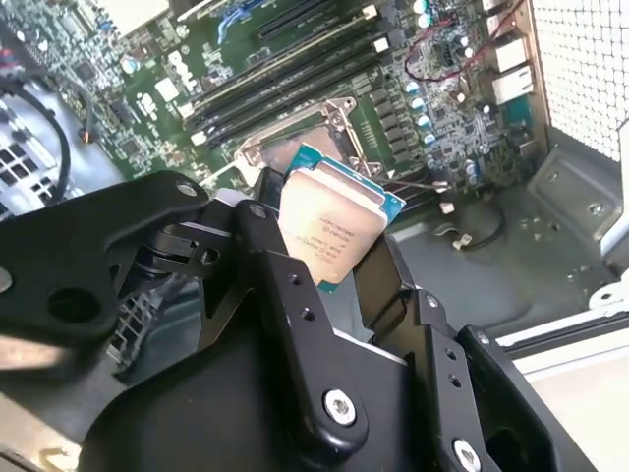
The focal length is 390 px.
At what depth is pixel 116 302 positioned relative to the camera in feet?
0.213

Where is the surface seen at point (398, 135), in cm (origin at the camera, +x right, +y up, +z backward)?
(6.3, 7.5, -29.0)

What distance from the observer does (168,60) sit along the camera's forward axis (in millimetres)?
271

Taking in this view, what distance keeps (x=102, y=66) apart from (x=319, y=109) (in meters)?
0.157

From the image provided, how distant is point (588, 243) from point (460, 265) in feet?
0.283

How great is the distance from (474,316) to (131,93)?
0.919ft

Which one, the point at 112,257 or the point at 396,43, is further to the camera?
the point at 396,43

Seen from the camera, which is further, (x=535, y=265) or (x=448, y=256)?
(x=448, y=256)

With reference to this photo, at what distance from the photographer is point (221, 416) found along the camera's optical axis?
0.200 feet

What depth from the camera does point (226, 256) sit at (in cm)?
10.7

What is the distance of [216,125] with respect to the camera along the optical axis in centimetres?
29.0

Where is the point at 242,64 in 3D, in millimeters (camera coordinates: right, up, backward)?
(-50, 120, -271)

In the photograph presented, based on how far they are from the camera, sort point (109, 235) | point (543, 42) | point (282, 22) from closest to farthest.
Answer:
point (109, 235)
point (543, 42)
point (282, 22)

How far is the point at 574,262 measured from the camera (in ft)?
0.718

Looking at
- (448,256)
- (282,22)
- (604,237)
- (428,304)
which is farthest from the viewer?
(448,256)

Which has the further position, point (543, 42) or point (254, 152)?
point (254, 152)

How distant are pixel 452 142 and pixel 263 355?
269mm

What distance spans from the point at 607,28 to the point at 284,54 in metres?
0.181

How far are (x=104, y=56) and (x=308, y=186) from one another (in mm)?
224

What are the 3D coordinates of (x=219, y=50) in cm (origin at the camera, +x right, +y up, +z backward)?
(-6.5, 12.8, -26.7)

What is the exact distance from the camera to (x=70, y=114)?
30.5 cm

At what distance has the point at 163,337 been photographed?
38.1 cm

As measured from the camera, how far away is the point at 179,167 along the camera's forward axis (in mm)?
313
